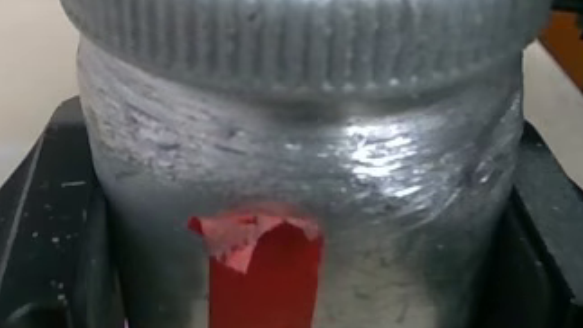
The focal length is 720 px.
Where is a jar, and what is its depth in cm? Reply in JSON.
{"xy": [307, 8], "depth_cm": 5.1}
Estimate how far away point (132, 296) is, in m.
0.074
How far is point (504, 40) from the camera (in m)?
0.056
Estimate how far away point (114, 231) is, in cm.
7.2
